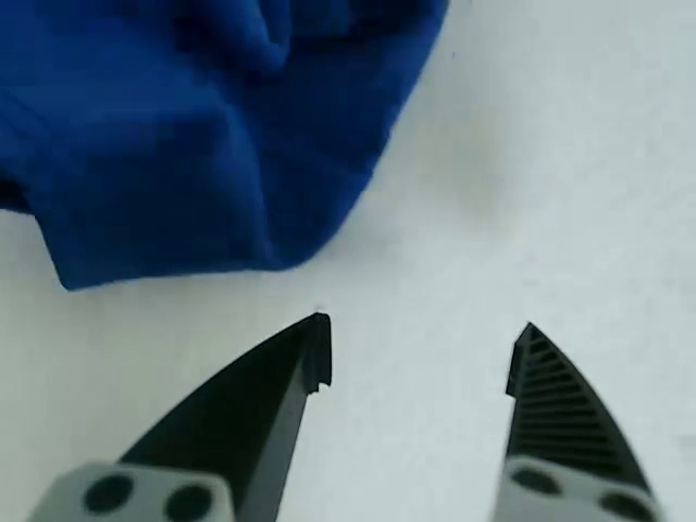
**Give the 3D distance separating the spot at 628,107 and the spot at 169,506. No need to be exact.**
Straight line: 174 millimetres.

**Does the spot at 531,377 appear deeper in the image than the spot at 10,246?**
no

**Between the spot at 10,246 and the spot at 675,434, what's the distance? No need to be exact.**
Looks like 243 millimetres.

